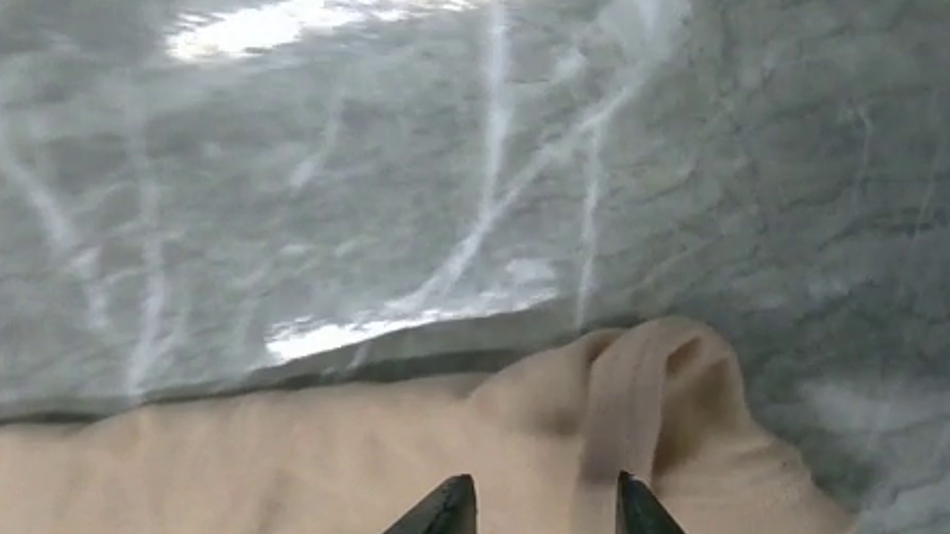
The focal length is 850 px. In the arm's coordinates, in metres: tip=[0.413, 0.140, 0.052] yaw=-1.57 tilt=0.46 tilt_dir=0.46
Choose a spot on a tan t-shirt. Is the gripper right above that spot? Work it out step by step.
Tan t-shirt: at (191, 507)
Spot straight below the gripper: (580, 420)
Error right in the image ≈ -0.101 m
Error up in the image ≈ -0.037 m
Image right, in the arm's axes = (cos(yaw), sin(yaw)) = (cos(-1.57), sin(-1.57)) = (0.001, -1.000)
Image up, in the arm's axes = (-sin(yaw), cos(yaw)) = (1.000, 0.001)
Move = error right × image right + error up × image up = -0.101 × (0.001, -1.000) + (-0.037) × (1.000, 0.001) = (-0.037, 0.101) m
Target = tip + move = (0.413, 0.140) + (-0.037, 0.101) = (0.376, 0.241) m
Length of the move = √((-0.037)² + 0.101²) = 0.108 m
Lined up (within 0.02 m)? 0.108 ≥ 0.02, so no
